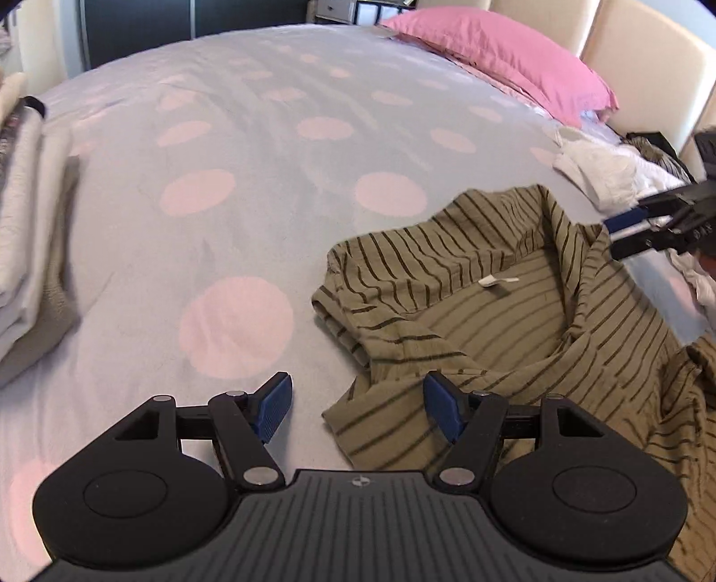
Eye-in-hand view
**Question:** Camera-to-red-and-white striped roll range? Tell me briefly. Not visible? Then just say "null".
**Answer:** null

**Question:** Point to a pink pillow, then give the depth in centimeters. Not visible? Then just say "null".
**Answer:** column 505, row 62, 68.2 cm

